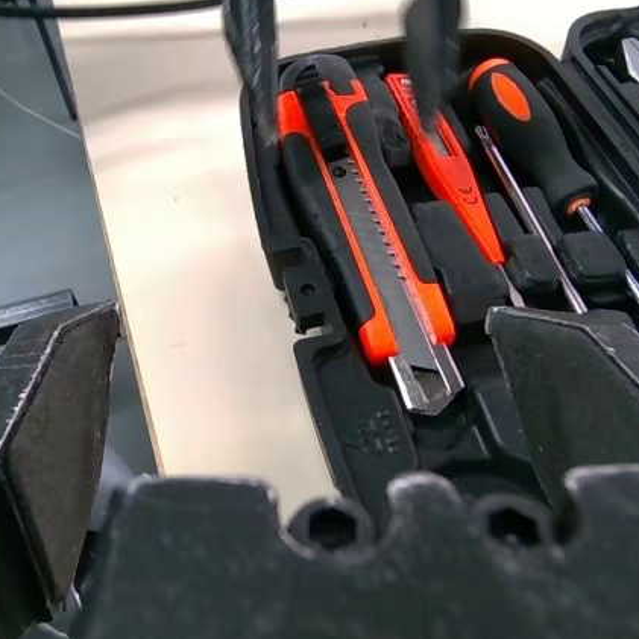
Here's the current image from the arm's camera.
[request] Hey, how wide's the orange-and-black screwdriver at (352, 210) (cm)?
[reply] Approx. 3.4 cm
